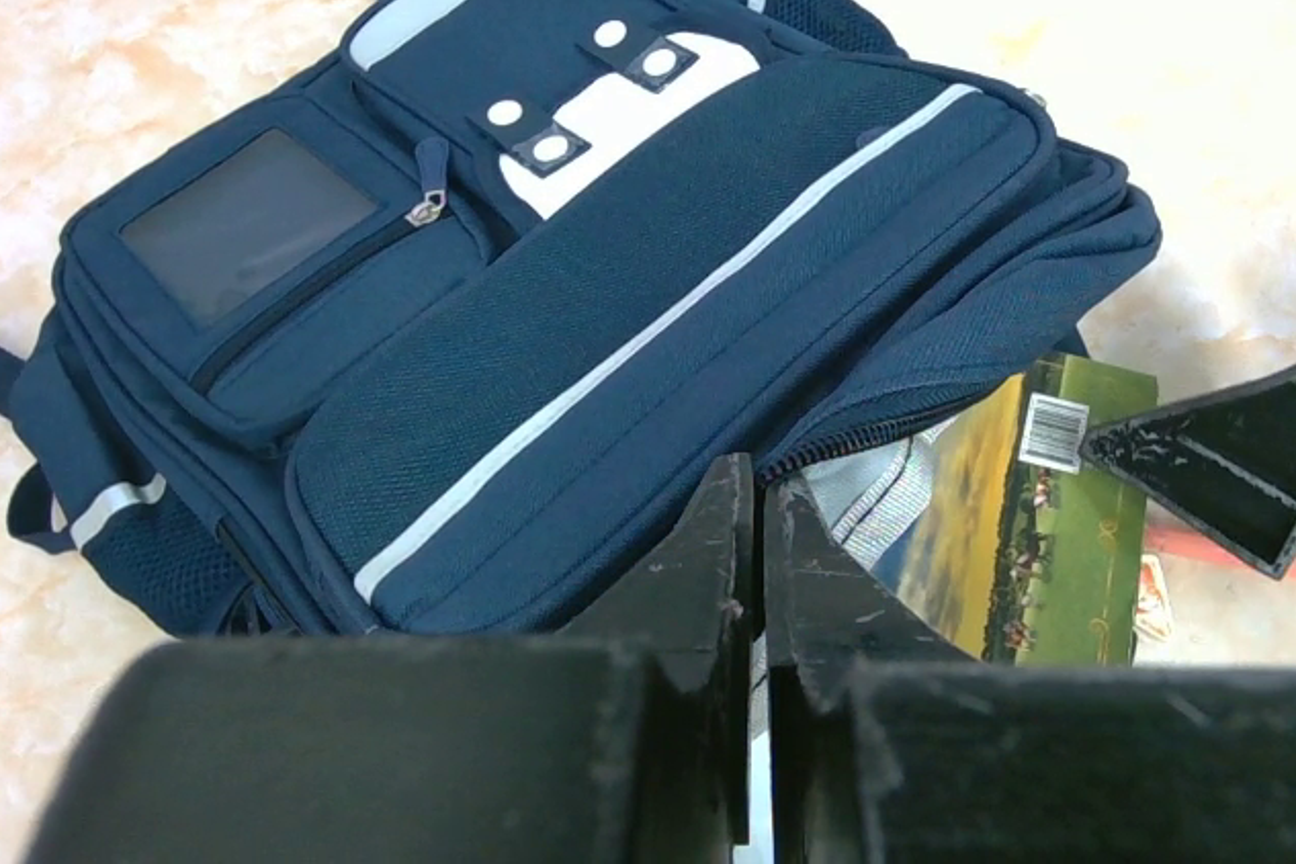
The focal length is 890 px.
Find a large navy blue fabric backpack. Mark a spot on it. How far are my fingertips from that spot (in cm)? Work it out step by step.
Where the fingertips would meet: pixel (757, 488), depth: about 14.9 cm
Large navy blue fabric backpack: pixel (619, 234), depth: about 27.2 cm
Ahead = object depth - fingertip depth = 27.2 - 14.9 = 12.3 cm
Right of the fingertips: about -4.2 cm
Down from the fingertips: about -6.2 cm
Total distance = sqrt(ahead^2 + right^2 + down^2) = sqrt(12.3^2 + (-4.2)^2 + (-6.2)^2) = 14.4 cm
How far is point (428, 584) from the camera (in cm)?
21.5
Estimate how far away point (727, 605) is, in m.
0.09
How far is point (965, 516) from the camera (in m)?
0.34
